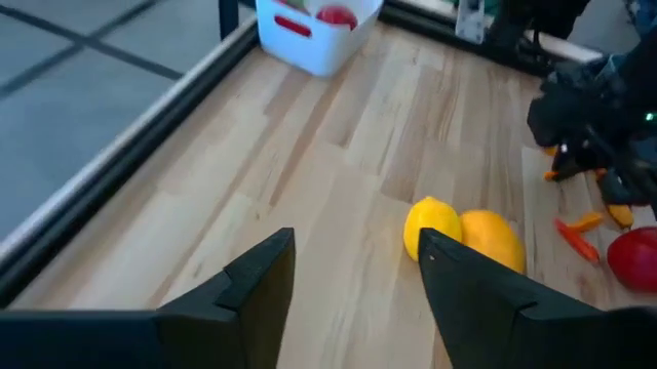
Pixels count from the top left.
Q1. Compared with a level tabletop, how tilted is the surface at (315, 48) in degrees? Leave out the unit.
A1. 87

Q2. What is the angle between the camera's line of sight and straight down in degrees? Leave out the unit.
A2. 38

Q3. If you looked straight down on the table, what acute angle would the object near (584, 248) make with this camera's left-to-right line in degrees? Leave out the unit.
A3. 60

